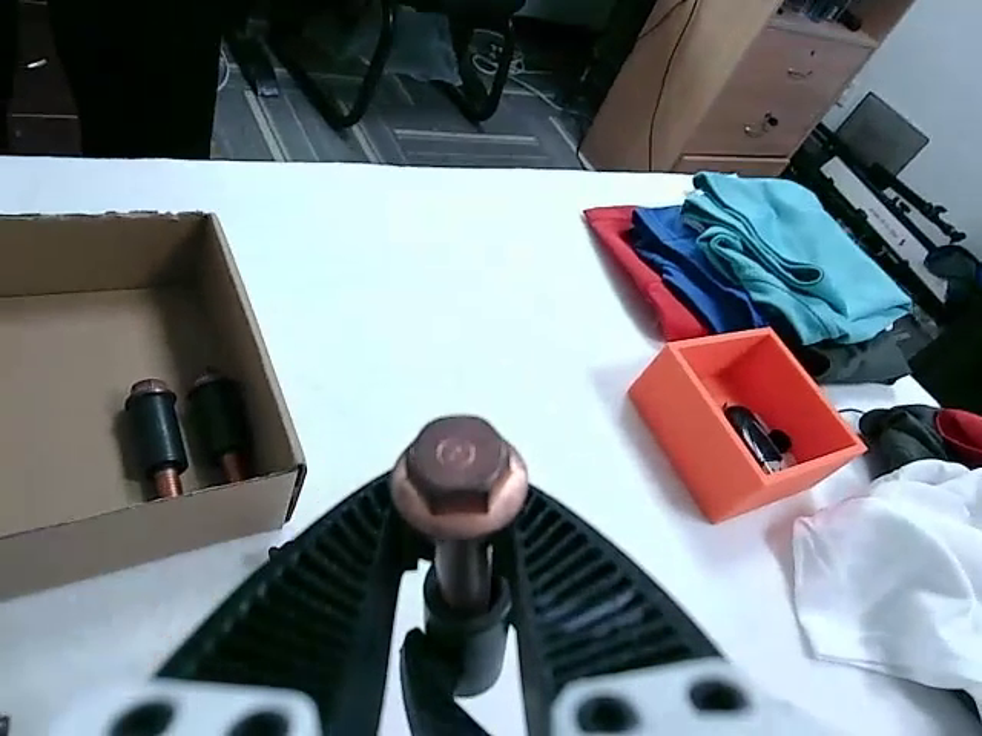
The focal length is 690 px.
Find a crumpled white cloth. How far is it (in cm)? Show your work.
Location: (890, 569)
Endpoints: (886, 476), (886, 673)
Apparent size = 673 - 476 = 197 px
Real size ≈ 12.2 cm
Depth = focal length * real size / apparent size = 690 * 12.2 / 197 = 42.7 cm
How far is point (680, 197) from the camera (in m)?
0.64
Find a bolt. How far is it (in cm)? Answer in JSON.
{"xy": [458, 465], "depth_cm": 10.9}
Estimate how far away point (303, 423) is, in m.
0.35
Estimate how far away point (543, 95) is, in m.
2.11
